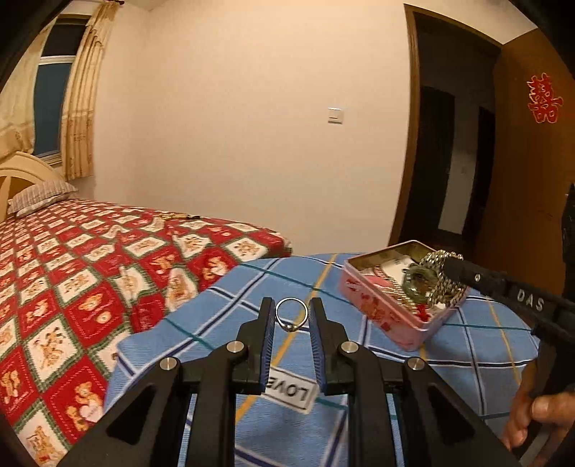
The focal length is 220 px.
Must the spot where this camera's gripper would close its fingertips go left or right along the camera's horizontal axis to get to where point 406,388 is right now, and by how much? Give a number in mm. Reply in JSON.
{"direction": "right", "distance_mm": 40}

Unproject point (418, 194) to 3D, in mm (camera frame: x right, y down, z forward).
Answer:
(1649, -684, 2429)

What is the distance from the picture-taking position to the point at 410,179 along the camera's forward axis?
111.0 centimetres

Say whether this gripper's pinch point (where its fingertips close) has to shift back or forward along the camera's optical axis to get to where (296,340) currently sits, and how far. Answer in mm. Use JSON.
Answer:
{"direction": "forward", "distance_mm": 88}

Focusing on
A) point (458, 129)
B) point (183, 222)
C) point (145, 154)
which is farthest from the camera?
point (458, 129)

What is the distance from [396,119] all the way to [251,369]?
136.0 centimetres

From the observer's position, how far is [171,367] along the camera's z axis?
0.062 metres

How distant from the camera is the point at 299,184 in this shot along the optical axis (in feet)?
4.289

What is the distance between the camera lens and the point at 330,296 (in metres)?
0.289

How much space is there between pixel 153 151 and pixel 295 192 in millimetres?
1266

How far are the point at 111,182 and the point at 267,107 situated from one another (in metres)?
1.638

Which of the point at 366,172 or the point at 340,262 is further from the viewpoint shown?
the point at 366,172

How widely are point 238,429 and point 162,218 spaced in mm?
575

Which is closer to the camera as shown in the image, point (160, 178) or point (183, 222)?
point (183, 222)

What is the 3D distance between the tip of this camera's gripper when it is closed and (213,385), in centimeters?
7.9

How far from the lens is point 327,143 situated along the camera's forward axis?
1.166m

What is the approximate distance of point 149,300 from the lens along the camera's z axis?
24.6 centimetres

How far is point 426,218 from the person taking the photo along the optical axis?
2.534 m

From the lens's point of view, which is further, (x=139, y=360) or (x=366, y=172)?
(x=366, y=172)

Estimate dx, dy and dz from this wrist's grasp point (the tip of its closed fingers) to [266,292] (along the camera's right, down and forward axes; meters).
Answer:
(-0.030, 0.022, 0.148)

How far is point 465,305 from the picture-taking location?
0.873ft

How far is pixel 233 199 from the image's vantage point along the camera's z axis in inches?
57.24

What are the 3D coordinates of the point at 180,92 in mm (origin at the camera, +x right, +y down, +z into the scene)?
(-821, -1171, 1213)

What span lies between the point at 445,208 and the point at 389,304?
301.4 centimetres

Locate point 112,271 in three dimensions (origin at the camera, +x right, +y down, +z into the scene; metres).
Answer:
(-0.283, 0.038, 0.267)

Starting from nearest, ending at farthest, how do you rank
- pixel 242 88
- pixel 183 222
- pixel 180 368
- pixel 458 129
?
pixel 180 368
pixel 183 222
pixel 242 88
pixel 458 129

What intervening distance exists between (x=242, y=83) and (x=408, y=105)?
3.389ft
